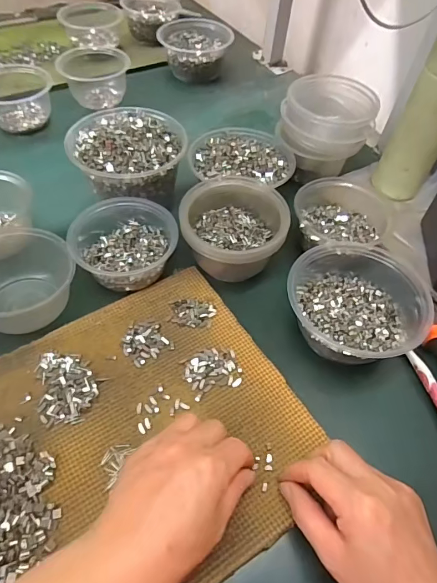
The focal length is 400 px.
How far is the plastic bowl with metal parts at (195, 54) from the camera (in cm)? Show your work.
Edge pixels: (156, 38), (234, 38)
Real span: about 14.4 cm
Span in the image = 234 - 156 = 78 px
Depth = focal length * real span / span in the image = 400 * 14.4 / 78 = 73.8 cm
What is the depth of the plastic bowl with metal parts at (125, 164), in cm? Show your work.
Edge pixels: (63, 144), (187, 144)
Real span: about 16.1 cm
Span in the image = 187 - 63 = 124 px
Depth = focal length * real span / span in the image = 400 * 16.1 / 124 = 51.9 cm
